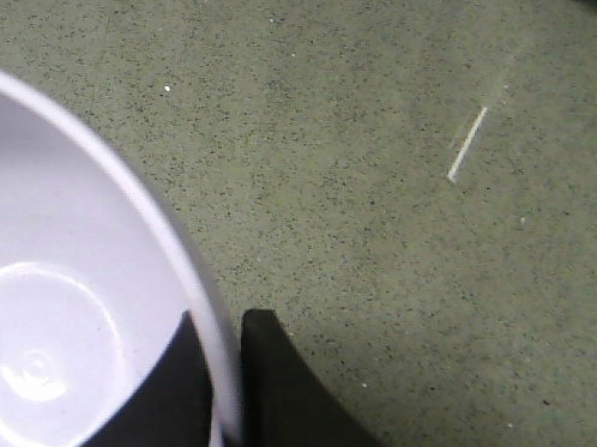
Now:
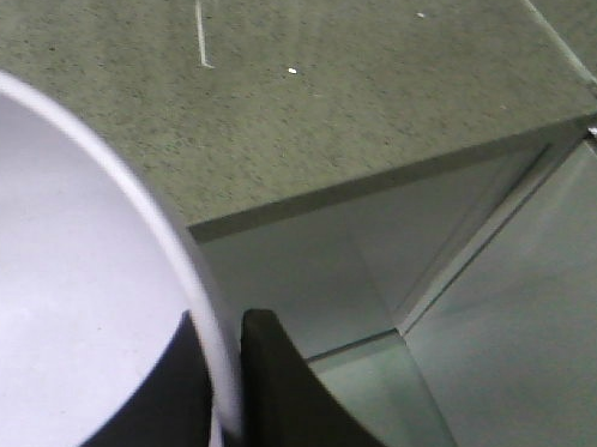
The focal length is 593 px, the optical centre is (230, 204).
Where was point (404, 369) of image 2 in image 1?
out of view
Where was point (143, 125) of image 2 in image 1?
[474, 350]
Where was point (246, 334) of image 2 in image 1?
on the gripper
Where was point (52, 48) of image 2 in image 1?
[374, 206]
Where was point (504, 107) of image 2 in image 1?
out of view
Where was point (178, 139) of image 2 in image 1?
[517, 387]
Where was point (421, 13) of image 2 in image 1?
out of view
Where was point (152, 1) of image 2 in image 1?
[500, 176]
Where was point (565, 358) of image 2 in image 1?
out of view
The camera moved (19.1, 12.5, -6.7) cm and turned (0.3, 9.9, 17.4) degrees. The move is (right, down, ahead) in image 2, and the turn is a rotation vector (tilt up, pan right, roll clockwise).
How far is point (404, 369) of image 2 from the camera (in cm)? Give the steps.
Same point in image 1: out of view, so can't triangulate
Depth ≈ 120.5 cm
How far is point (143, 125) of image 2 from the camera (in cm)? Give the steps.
Same point in image 1: (474, 350)
Lens distortion: small
Corrected for the turn = (474, 350) rotated by (-0.3, -9.9, -17.4) degrees = (393, 284)
Parallax in x = 393 - 143 = 250 px
Pixels from centre = 393 - 230 = 163 px
Depth = (focal length * move right - pixels from centre * move ahead) / parallax = (593 * 19.1 - 163 * (-6.7)) / 250 = (11326.3 - (-1092.1)) / 250 = 12418.4 / 250 = 49.7 cm
